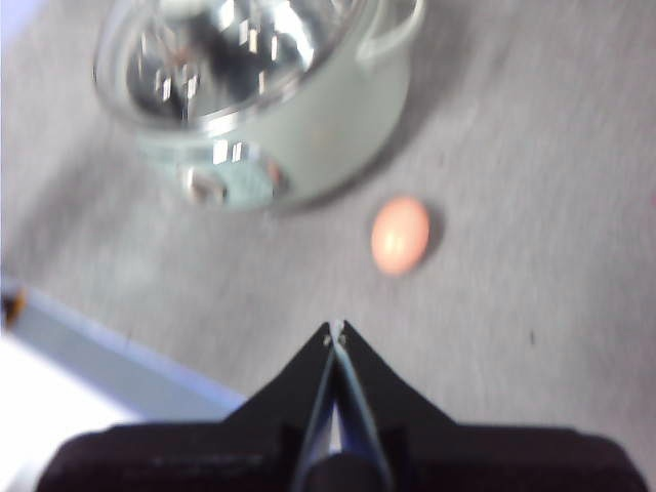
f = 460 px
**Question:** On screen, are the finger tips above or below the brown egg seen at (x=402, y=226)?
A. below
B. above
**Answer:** A

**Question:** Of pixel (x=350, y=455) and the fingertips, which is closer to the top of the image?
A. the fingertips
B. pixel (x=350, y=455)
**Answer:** A

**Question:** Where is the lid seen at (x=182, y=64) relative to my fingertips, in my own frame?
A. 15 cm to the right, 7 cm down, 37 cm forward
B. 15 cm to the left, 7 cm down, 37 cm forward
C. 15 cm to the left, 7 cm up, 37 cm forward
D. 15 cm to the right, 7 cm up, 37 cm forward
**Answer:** C

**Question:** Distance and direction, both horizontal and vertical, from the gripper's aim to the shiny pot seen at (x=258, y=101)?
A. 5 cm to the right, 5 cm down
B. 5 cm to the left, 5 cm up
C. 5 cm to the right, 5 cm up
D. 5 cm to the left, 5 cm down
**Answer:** B

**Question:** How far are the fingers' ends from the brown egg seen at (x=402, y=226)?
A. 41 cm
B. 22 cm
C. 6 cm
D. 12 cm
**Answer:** B

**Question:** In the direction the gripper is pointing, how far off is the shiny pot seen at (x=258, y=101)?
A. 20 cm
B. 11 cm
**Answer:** A

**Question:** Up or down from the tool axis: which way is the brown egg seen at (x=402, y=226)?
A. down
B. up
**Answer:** A

